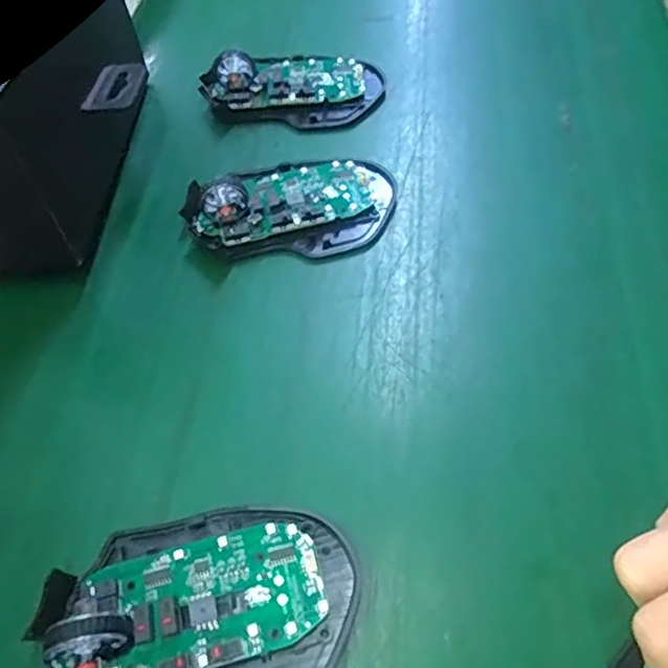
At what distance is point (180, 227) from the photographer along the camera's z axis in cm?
35.3

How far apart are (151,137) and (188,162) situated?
42 mm

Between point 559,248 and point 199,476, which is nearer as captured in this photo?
point 199,476

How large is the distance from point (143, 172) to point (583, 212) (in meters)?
0.263

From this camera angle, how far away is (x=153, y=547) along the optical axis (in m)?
0.248

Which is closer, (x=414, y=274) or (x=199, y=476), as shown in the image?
(x=199, y=476)

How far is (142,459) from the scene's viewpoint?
0.905 feet

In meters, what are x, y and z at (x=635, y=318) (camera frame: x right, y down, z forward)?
(0.147, -0.007, 0.306)

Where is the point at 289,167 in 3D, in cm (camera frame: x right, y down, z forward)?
(-2.7, -10.1, 37.6)

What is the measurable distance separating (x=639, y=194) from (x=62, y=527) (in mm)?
346

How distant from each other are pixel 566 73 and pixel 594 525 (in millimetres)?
309

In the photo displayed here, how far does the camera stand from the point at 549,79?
420 millimetres

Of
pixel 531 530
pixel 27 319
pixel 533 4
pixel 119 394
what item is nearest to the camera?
pixel 531 530

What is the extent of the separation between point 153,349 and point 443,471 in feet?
0.501

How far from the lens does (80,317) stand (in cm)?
32.6

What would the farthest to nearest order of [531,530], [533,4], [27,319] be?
[533,4] → [27,319] → [531,530]

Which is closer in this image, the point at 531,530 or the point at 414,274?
the point at 531,530

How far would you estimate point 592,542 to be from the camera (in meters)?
0.249

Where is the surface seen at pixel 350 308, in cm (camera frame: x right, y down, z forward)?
(0.8, -1.3, 32.1)

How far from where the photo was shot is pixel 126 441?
0.926ft

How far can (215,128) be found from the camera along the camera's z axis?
41.4cm

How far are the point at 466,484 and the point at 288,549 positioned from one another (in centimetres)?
8.1

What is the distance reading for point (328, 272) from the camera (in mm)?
333
